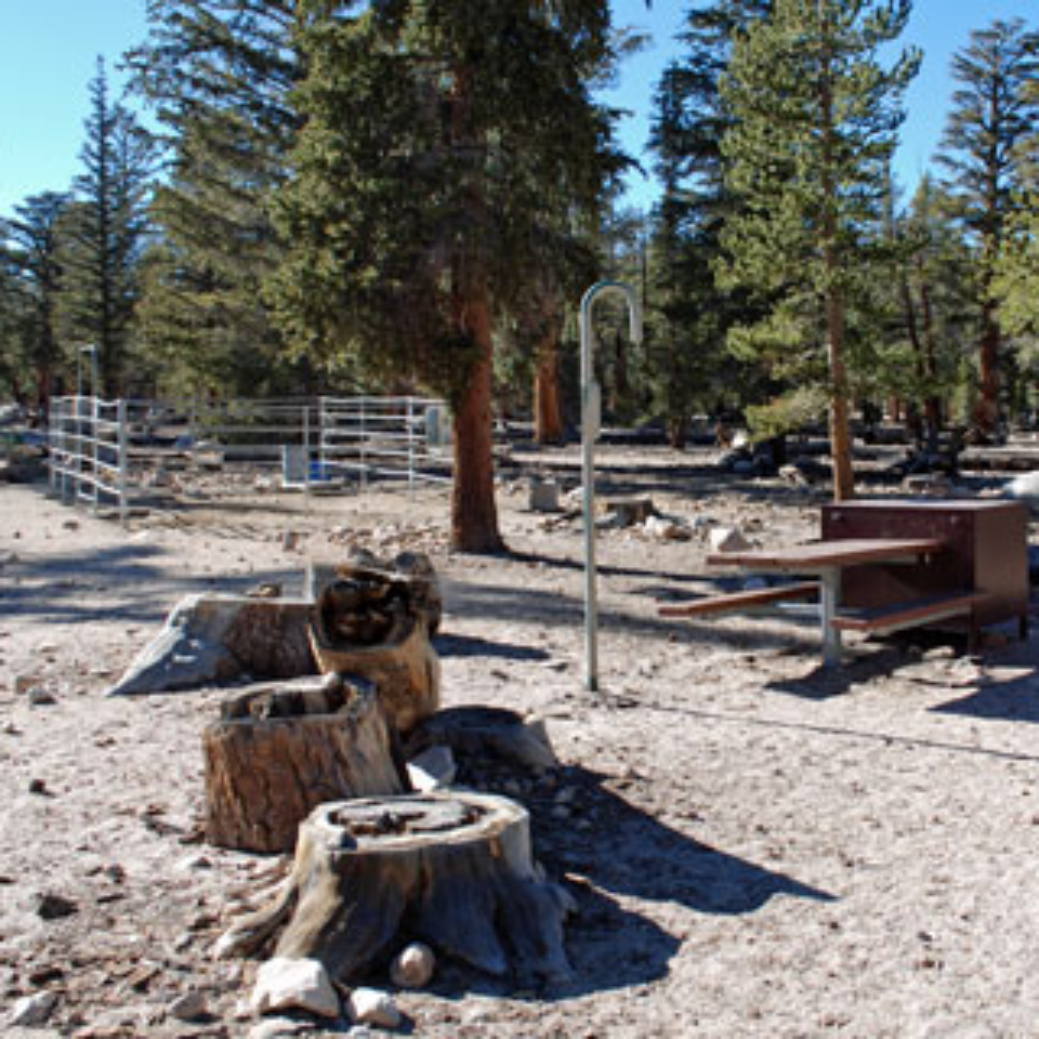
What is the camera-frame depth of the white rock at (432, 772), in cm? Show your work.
Opposite edges: (406, 769), (457, 769)
True span across the line of sight: about 20.9 cm
Span in the image = 457 - 406 = 51 px
Focal length: about 1190 px
Depth = focal length * true span / span in the image = 1190 * 20.9 / 51 = 487.7 cm
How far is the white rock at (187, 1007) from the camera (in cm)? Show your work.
Opposite edges: (166, 1013), (213, 1013)
True span across the line of sight: about 11.8 cm
Span in the image = 213 - 166 = 47 px
Depth = focal length * true span / span in the image = 1190 * 11.8 / 47 = 298.8 cm
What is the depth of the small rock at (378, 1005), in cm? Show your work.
Opposite edges: (347, 1005), (402, 1012)
True span across the line of sight: about 14.1 cm
Span in the image = sqrt((402 - 347)^2 + (1012 - 1005)^2) = 55 px
Depth = focal length * true span / span in the image = 1190 * 14.1 / 55 = 305.1 cm
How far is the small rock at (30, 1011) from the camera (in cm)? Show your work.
Opposite edges: (12, 1008), (55, 1008)
True span across the line of sight: about 10.5 cm
Span in the image = 55 - 12 = 43 px
Depth = focal length * true span / span in the image = 1190 * 10.5 / 43 = 290.6 cm
